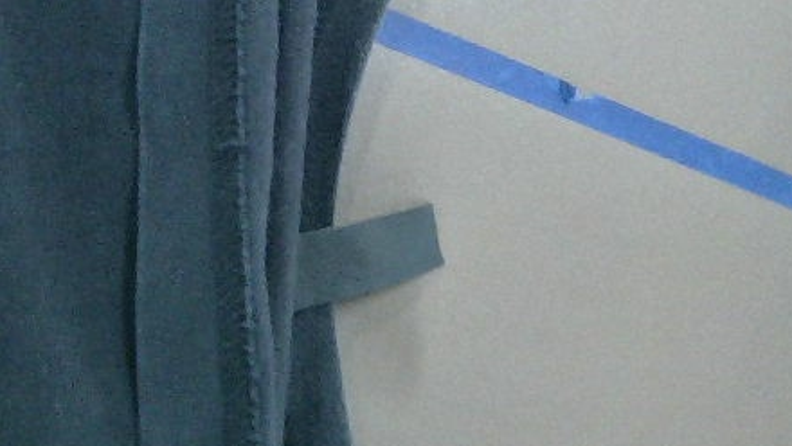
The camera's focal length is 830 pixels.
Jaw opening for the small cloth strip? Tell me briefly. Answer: The estimated width of the small cloth strip is 1.7 cm.
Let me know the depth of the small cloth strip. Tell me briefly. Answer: The distance from the camera to the small cloth strip is 19.4 cm.
